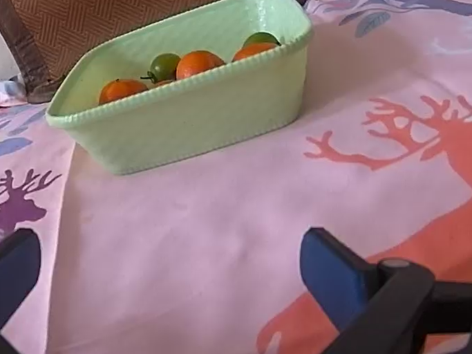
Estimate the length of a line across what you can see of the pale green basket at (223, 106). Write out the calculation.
Physical size ≈ 14.5 cm
Opposite edges: (60, 128), (307, 44)
Apparent size = √((307 − 60)² + (128 − 44)²) = 261 px
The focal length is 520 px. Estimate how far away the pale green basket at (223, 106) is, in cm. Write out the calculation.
Depth = focal length × physical size / apparent size = 520 × 14.5 / 261 = 28.9 cm
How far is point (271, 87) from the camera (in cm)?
27.6
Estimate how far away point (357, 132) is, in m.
0.260
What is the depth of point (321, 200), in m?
0.227
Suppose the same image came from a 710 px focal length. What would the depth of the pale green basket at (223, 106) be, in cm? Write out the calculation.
Depth = focal length × physical size / apparent size = 710 × 14.5 / 261 = 39.4 cm
